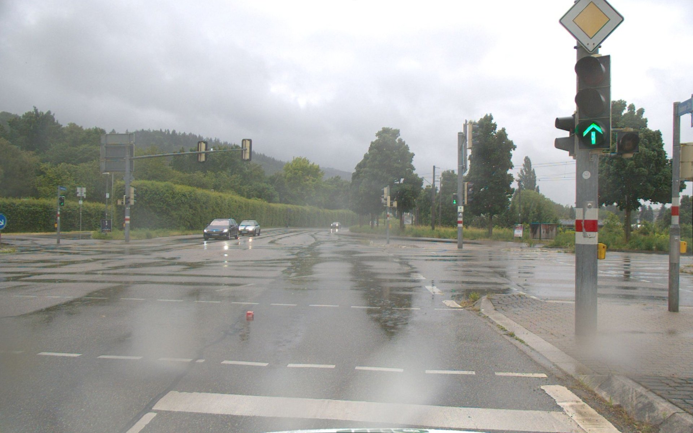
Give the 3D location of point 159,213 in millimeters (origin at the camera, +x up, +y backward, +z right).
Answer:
(-63, -49278, -16266)

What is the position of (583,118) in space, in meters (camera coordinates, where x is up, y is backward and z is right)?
(1.14, -7.37, 2.93)

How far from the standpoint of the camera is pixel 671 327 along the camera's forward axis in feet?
26.8

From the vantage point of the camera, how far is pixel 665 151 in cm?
3912

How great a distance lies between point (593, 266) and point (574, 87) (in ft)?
43.2

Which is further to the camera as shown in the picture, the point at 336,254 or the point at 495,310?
the point at 336,254

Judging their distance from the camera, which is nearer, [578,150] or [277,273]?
[578,150]

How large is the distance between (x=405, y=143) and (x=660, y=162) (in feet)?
70.5

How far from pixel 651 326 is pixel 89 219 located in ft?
181

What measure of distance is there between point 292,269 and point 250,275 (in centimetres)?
187

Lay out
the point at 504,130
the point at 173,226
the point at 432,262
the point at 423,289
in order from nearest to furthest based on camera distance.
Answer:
the point at 423,289 < the point at 432,262 < the point at 504,130 < the point at 173,226

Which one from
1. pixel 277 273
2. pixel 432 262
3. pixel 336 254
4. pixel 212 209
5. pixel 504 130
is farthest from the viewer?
pixel 212 209

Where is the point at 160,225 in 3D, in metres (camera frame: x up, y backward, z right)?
(-1.03, -49.19, -16.20)

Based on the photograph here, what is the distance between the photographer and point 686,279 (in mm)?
15520

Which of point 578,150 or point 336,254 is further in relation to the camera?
point 336,254

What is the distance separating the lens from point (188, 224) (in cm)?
5239

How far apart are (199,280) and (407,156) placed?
4026 centimetres

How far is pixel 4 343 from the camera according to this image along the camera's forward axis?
681 centimetres

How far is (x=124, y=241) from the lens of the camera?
38.8m

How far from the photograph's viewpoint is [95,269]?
16.6 meters

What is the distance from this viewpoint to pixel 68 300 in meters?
10.5

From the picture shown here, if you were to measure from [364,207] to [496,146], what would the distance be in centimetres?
2313

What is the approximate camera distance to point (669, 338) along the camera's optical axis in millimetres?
7439
